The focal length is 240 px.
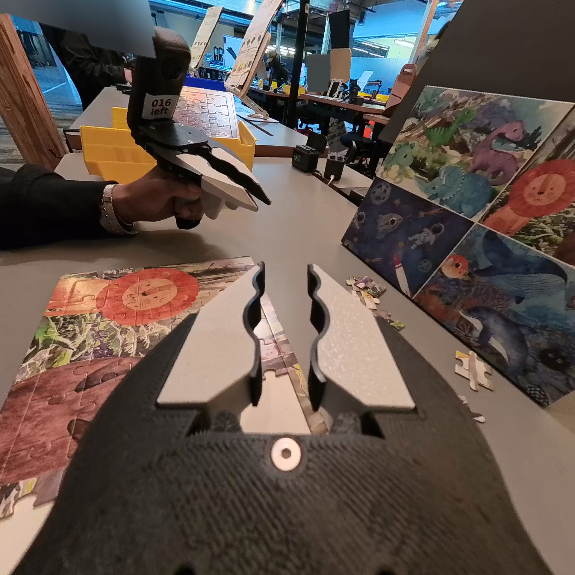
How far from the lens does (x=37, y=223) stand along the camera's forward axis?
296 mm

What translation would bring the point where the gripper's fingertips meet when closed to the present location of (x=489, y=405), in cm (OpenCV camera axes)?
(18.2, 12.1, 6.5)

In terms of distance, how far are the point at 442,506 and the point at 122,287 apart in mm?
313

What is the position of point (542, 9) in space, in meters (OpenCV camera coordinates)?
(0.266, -0.290, 0.252)

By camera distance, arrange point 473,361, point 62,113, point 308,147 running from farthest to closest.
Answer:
point 62,113 > point 308,147 > point 473,361

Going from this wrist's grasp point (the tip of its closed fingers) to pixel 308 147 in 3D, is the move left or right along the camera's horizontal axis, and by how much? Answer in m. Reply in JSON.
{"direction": "right", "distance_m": 0.060}

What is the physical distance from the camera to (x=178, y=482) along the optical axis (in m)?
0.05

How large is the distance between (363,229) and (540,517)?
0.33 m

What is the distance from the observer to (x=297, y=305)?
11.16 inches

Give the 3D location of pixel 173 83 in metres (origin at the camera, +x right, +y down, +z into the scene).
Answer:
(-0.120, -0.215, 0.254)

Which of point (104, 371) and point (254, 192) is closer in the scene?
point (104, 371)

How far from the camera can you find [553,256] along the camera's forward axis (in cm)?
21.5

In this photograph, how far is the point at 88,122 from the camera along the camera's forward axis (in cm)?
70.5

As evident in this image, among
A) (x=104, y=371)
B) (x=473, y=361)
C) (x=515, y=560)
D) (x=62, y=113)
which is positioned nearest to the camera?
(x=515, y=560)

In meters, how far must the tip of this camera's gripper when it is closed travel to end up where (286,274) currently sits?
0.17

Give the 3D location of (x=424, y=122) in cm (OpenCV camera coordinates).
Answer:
(17.0, -20.5, 29.9)

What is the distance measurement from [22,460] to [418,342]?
332 mm

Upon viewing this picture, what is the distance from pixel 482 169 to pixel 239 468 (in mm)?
340

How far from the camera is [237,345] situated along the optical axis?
3.15 inches

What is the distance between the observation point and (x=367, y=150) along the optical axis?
8.119ft

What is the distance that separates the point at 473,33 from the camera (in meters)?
0.30

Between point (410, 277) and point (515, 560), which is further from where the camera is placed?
point (410, 277)

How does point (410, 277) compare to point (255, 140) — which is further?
point (255, 140)

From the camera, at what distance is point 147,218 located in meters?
0.33

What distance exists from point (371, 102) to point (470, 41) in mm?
3163

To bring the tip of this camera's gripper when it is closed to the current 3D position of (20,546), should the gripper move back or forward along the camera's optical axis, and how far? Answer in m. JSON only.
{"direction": "back", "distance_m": 0.029}

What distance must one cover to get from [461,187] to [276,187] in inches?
15.56
